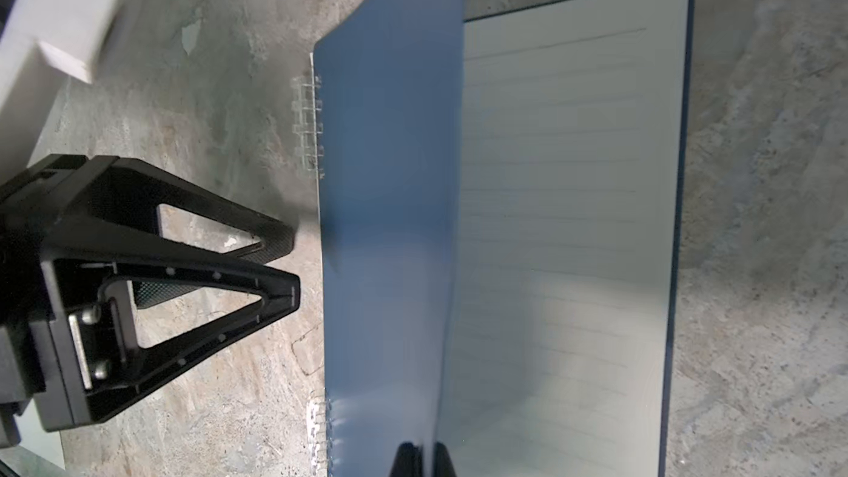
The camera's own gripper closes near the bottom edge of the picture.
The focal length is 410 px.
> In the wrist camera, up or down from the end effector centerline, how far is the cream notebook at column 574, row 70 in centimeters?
Up 7.2 centimeters
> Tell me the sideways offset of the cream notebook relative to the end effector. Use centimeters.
Right 5.6 centimeters
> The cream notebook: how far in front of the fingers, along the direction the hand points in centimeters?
Roughly 9.1 centimeters
